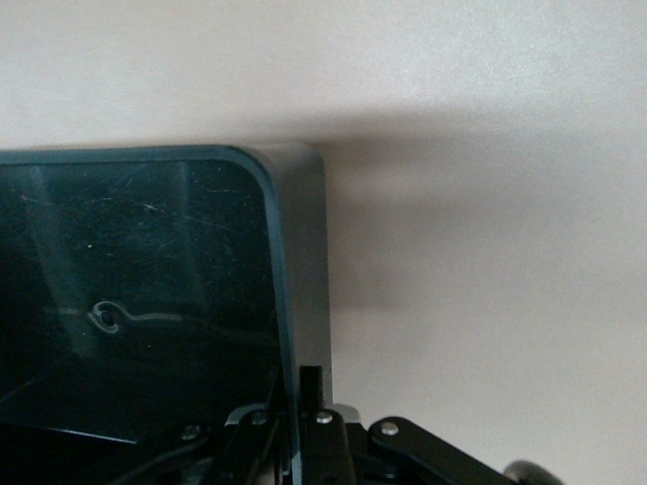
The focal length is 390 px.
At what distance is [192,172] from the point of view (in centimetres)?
23.6

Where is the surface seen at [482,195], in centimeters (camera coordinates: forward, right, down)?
(23.1, 9.3, -2.9)

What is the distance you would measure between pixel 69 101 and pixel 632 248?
1.230 feet

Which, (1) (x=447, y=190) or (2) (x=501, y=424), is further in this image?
(2) (x=501, y=424)

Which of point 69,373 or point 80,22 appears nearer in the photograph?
point 80,22

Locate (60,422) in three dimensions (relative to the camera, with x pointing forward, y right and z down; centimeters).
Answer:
(30.7, -21.1, 14.2)

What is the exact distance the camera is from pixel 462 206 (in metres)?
0.24

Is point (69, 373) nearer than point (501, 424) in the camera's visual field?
No

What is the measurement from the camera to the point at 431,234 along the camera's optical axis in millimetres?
247

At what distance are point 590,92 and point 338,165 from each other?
14.1 cm

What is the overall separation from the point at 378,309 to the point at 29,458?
0.27 metres

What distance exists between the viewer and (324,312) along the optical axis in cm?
20.9

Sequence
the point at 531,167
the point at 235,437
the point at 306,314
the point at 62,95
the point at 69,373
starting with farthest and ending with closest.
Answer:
the point at 69,373, the point at 62,95, the point at 531,167, the point at 306,314, the point at 235,437

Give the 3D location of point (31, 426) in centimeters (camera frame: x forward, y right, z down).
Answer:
(31.5, -23.9, 14.8)

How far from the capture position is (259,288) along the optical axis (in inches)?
10.39

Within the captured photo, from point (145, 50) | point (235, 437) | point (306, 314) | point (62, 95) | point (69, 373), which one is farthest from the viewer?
point (69, 373)

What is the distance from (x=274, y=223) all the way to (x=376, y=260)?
0.15 metres

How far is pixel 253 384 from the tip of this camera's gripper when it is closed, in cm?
13.2

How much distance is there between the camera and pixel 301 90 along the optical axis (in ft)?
0.77

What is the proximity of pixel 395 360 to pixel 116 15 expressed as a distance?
11.66 inches

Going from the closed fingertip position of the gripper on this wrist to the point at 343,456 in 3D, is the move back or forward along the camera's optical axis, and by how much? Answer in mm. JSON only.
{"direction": "back", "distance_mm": 70}

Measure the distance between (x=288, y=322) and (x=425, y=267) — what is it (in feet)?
0.48

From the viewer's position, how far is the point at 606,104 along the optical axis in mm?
202

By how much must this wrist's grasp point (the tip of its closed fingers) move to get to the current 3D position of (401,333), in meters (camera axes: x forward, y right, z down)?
(0.111, 0.064, 0.004)

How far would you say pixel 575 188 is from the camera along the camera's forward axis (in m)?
0.22

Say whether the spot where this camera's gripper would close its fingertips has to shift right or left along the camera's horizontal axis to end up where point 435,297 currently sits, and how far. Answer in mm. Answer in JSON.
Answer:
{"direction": "right", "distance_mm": 83}

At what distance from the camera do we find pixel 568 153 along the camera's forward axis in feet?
0.70
